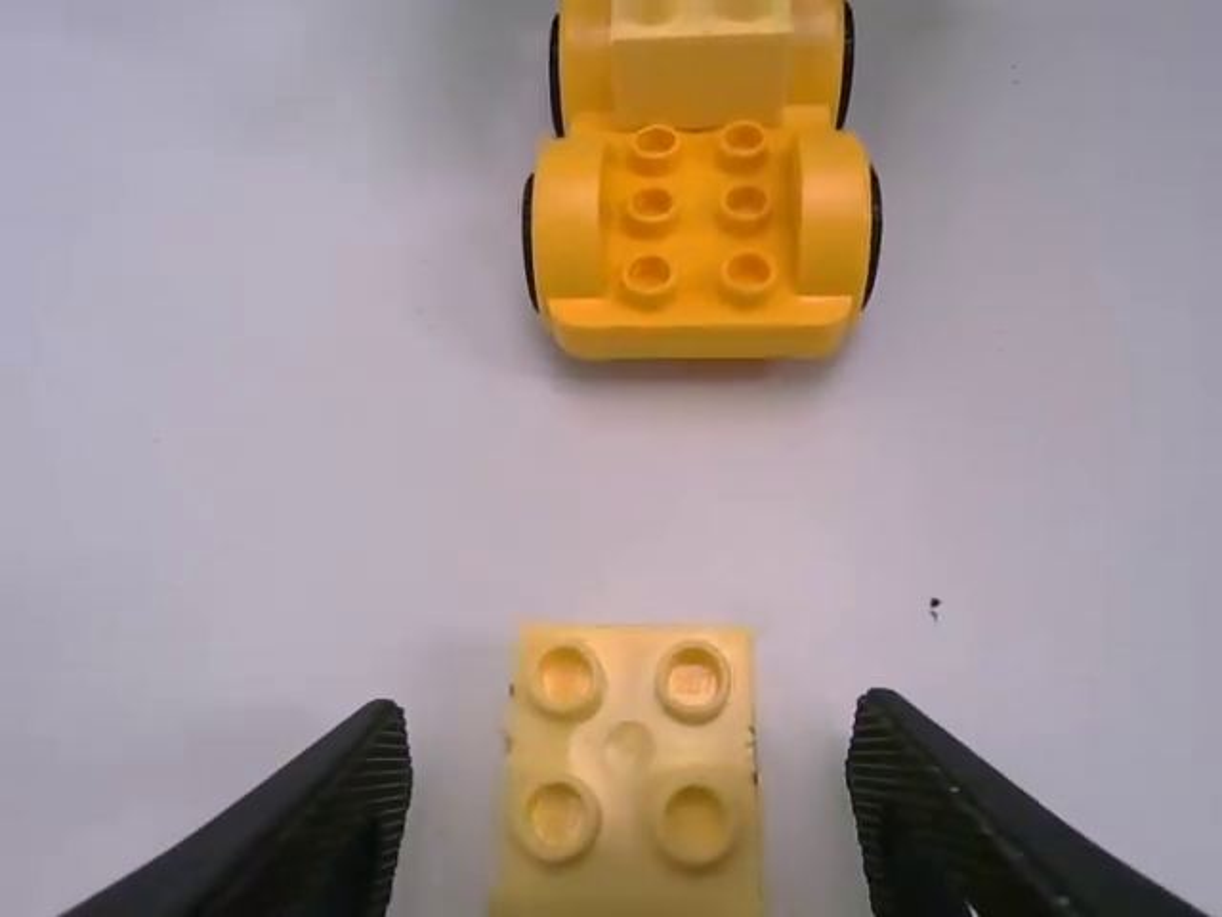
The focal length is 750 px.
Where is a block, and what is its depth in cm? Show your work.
Position in the image: (631, 763)
Opposite edges: (506, 768), (757, 768)
Apparent size = 757 - 506 = 251 px
True size ≈ 3.1 cm
Distance from the camera = focal length × true size / apparent size = 750 × 3.1 / 251 = 9.3 cm
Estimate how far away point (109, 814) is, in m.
0.113
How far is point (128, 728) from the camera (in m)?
0.118
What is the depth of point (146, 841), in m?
0.111
